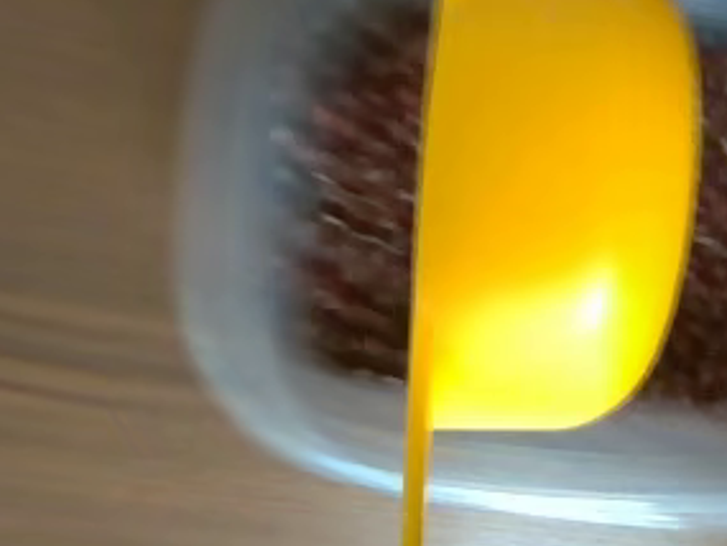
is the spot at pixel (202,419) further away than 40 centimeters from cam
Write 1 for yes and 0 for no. 0
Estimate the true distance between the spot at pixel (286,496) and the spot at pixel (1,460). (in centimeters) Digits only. 8.4
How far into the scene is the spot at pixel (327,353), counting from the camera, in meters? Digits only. 0.243
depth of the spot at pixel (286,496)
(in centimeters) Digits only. 25.1
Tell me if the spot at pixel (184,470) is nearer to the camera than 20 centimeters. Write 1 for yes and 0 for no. 0
